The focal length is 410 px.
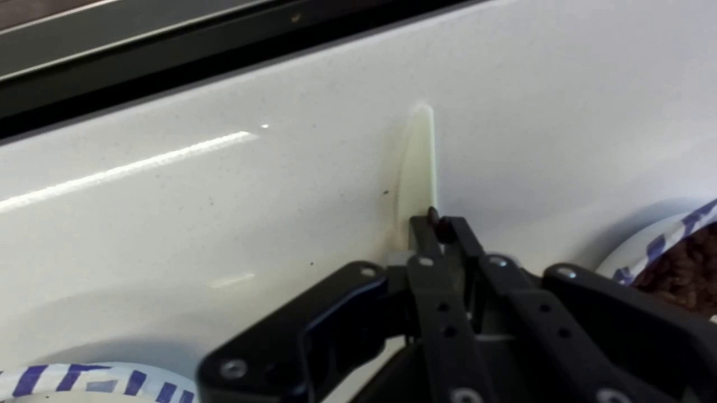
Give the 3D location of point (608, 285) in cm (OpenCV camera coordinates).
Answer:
(6.8, 2.3, 11.4)

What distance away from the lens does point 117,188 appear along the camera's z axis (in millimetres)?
155

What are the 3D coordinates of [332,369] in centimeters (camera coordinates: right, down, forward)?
(-0.8, 4.3, 10.6)

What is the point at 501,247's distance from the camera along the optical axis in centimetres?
18.8

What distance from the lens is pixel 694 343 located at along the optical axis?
92 mm

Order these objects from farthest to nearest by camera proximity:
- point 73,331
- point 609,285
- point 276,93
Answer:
point 73,331 > point 276,93 > point 609,285

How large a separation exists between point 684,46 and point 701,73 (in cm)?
1.5

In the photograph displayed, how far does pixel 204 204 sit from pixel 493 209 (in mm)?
121

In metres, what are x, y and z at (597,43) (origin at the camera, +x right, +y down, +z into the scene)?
(0.091, -0.062, 0.158)

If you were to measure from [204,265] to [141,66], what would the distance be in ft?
0.323

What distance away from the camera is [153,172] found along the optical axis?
0.154 m

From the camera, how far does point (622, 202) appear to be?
0.613 ft

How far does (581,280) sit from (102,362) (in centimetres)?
19.4

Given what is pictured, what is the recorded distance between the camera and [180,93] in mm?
146

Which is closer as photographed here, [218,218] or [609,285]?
[609,285]

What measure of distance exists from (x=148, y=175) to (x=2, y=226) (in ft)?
0.190

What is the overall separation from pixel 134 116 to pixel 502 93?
0.137m

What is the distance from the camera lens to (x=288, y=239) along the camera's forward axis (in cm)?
17.2

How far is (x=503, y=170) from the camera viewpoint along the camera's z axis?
0.173 m

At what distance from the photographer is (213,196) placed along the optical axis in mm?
161

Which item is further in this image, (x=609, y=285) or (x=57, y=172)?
(x=57, y=172)

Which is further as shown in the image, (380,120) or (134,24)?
(134,24)

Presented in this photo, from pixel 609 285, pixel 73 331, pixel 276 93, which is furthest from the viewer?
pixel 73 331
